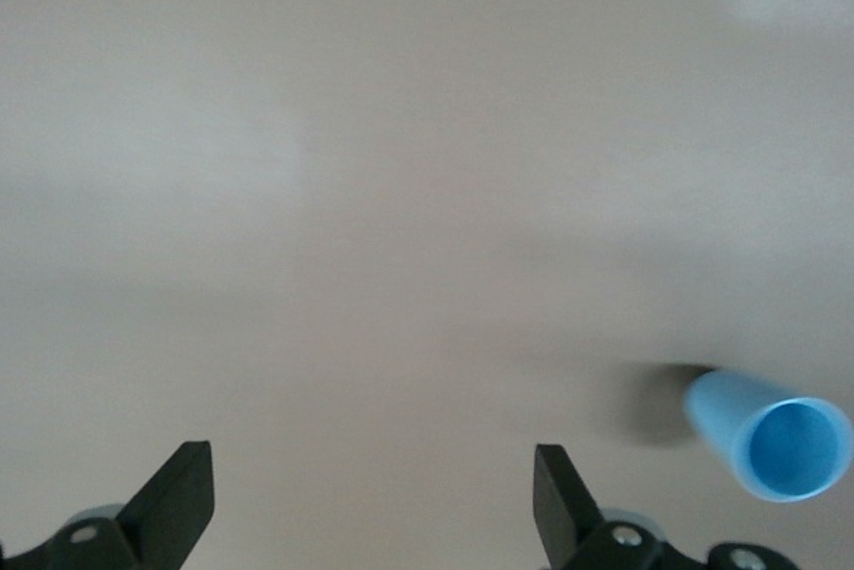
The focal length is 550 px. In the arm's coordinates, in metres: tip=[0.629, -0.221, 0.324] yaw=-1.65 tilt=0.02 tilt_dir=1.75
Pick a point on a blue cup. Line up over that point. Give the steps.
Blue cup: pixel (784, 440)
Going straight down, the gripper lands at: (403, 306)
Gap right in the picture ≈ 0.301 m
Gap up in the picture ≈ -0.103 m
Picture right, in the arm's axes = (cos(yaw), sin(yaw)) = (cos(-1.65), sin(-1.65)) = (-0.079, -0.997)
Picture up, in the arm's axes = (-sin(yaw), cos(yaw)) = (0.997, -0.079)
Move = gap right × picture right + gap up × picture up = 0.301 × (-0.079, -0.997) + (-0.103) × (0.997, -0.079) = (-0.126, -0.292) m
Goal = tip + move = (0.629, -0.221) + (-0.126, -0.292) = (0.503, -0.513) m
Length of the move = √((-0.126)² + (-0.292)²) = 0.318 m
Lined up already (within 0.02 m)? 0.318 ≥ 0.02, so no
